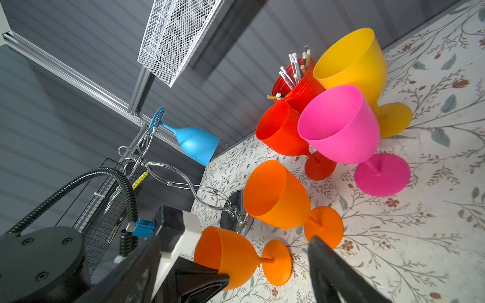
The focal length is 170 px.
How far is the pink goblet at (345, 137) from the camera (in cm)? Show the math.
Physical size ~ 18.6 cm
Edges: (318, 95), (383, 196)
Size in the image = sqrt((383 - 318)**2 + (196 - 95)**2) = 120 px
Depth = focal length * physical size / size in the image = 170 * 18.6 / 120 = 26.4 cm
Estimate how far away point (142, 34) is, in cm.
54.6
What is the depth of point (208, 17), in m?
0.345
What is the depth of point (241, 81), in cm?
59.5
